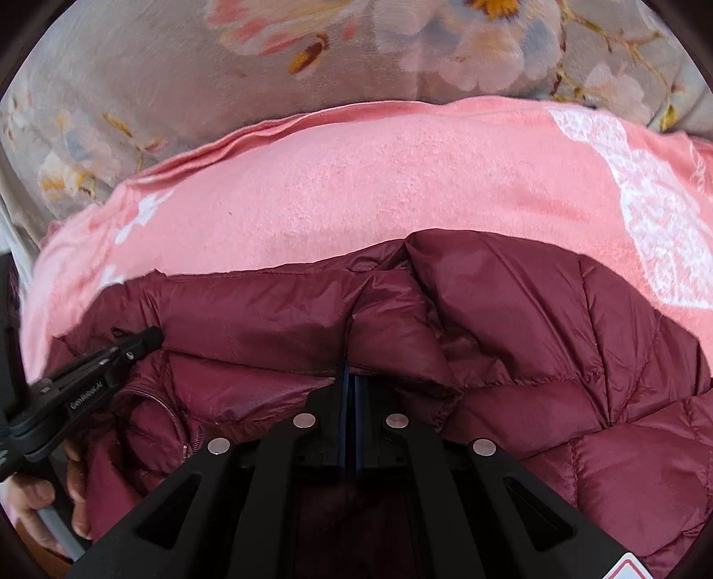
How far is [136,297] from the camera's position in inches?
6.46

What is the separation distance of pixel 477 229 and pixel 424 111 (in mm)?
198

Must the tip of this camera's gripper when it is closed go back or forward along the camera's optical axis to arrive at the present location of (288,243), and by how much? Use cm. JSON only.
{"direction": "forward", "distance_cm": 3.8}

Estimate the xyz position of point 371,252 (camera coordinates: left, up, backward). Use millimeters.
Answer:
(-6, 21, -127)

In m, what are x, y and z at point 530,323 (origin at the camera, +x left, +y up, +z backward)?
(-0.063, -0.009, -0.087)

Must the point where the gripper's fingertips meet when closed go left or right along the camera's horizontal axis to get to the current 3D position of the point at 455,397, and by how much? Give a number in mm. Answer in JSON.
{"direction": "right", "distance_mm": 32}

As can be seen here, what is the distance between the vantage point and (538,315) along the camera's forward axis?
8.7cm

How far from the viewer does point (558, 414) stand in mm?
72

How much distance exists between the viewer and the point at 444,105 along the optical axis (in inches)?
9.54

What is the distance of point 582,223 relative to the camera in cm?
12.4

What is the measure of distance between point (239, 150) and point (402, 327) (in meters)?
0.319

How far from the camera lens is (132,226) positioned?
0.287 meters

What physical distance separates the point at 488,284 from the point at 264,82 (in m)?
0.291

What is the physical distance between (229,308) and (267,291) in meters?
0.024

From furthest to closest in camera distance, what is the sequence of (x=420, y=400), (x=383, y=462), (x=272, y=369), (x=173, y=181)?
(x=173, y=181)
(x=272, y=369)
(x=420, y=400)
(x=383, y=462)

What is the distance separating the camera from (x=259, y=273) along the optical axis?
14.3cm

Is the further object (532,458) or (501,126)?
(501,126)

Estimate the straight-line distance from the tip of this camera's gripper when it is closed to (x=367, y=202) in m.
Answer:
0.103

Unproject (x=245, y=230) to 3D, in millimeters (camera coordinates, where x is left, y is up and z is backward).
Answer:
(84, 51, -190)

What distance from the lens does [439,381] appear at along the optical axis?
0.283ft

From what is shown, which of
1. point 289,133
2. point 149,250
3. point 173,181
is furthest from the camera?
point 173,181

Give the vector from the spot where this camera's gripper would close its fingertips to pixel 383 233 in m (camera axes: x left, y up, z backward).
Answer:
(-0.013, 0.072, -0.021)

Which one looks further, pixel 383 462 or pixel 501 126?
pixel 501 126

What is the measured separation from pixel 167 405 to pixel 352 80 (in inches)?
12.53

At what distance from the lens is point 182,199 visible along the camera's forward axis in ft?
0.887

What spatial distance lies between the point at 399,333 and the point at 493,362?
36 mm

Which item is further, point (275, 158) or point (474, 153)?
point (275, 158)
